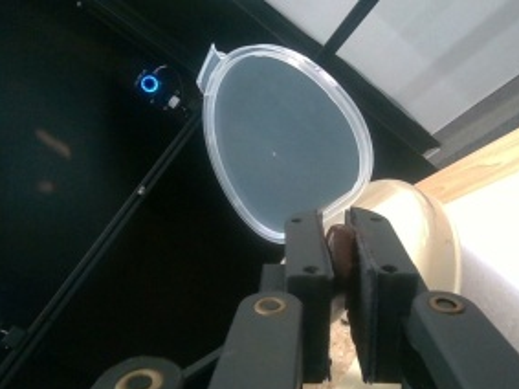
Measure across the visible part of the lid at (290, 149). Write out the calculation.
Real size ~ 12.2 cm
Opposite edges: (238, 50), (325, 215)
Apparent size = sqrt((325 - 238)**2 + (215 - 50)**2) = 187 px
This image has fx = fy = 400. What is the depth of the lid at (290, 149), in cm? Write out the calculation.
Distance = focal length * real size / apparent size = 400 * 12.2 / 187 = 26.1 cm
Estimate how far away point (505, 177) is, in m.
0.432
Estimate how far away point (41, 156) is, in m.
1.214
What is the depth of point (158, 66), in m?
1.481
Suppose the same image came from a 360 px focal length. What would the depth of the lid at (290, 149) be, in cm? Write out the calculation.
Distance = focal length * real size / apparent size = 360 * 12.2 / 187 = 23.5 cm
